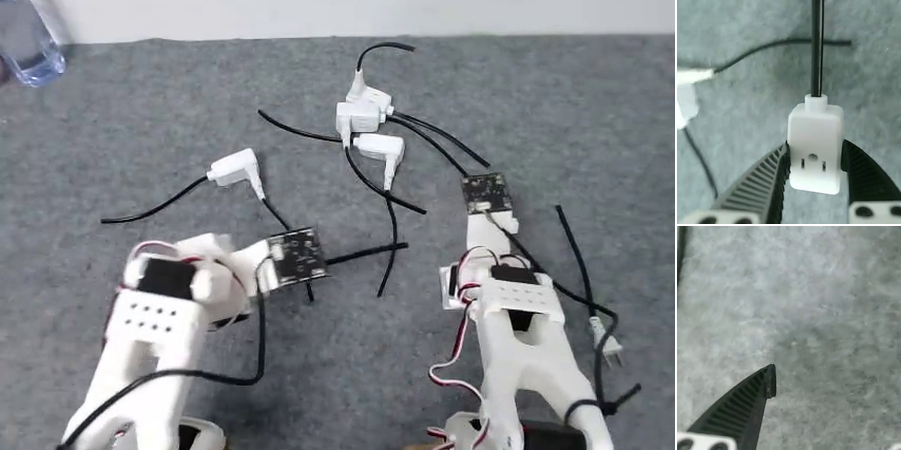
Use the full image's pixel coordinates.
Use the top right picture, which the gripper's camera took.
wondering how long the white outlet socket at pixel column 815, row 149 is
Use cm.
5.6 centimetres
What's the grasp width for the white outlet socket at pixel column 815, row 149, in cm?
3.1 centimetres
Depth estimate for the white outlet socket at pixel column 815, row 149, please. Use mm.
120 millimetres
